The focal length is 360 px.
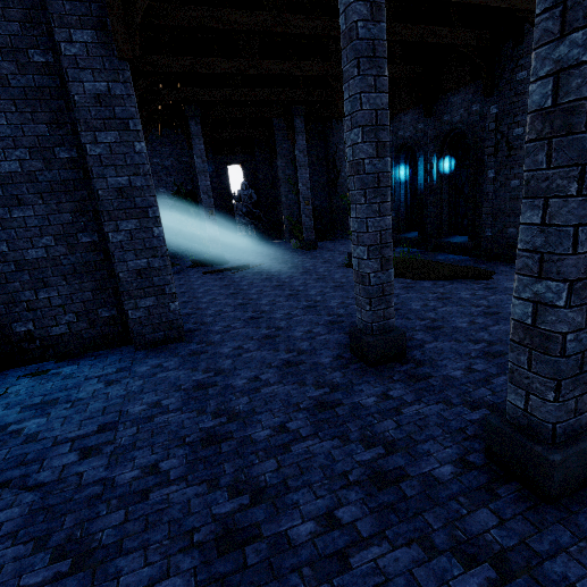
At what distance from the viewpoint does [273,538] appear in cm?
301

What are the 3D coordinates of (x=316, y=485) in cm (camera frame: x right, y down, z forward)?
(23, 190, 351)

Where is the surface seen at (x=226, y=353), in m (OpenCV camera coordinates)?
(-1.26, 1.17, 7.06)

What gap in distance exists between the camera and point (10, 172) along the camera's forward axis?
22.9 ft

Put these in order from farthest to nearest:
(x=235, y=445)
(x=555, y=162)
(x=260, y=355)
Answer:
(x=260, y=355) → (x=235, y=445) → (x=555, y=162)

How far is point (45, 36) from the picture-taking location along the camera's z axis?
6761 mm

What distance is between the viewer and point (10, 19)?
259 inches

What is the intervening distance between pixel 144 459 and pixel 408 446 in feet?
9.90

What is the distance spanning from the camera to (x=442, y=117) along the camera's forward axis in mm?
13756

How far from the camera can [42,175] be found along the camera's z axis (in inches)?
281

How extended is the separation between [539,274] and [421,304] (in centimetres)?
599

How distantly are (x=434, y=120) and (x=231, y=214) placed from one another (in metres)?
15.3

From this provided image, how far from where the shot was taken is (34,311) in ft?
24.7

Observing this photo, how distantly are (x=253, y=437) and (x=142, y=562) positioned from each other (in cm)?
167

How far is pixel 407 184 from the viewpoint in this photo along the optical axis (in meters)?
17.0

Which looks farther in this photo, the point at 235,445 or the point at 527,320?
the point at 235,445

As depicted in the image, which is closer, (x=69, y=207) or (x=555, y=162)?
(x=555, y=162)

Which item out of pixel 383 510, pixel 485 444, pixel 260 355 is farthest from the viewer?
pixel 260 355

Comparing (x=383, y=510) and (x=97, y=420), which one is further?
(x=97, y=420)

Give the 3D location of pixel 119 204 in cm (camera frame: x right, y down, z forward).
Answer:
(-323, -165, 714)

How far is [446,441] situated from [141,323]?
20.4ft

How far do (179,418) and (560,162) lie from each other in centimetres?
502

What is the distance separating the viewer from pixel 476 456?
3574 mm
